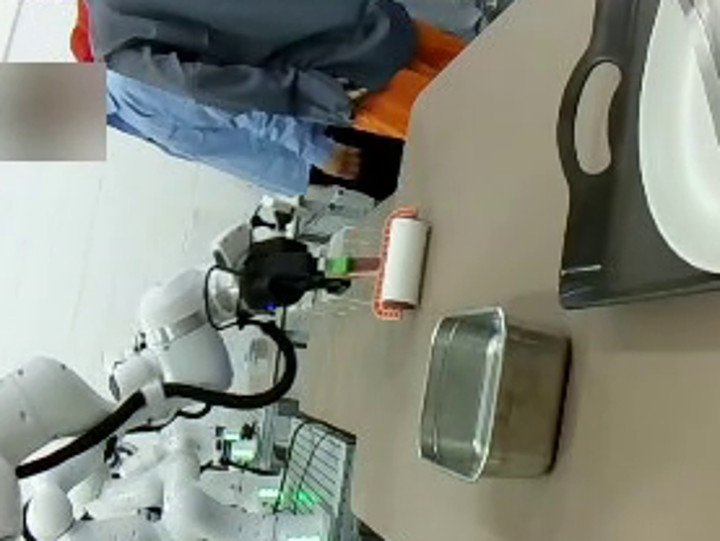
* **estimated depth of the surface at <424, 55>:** 2.07 m
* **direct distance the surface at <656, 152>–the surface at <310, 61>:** 1.47 m
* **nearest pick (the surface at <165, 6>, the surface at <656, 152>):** the surface at <656, 152>
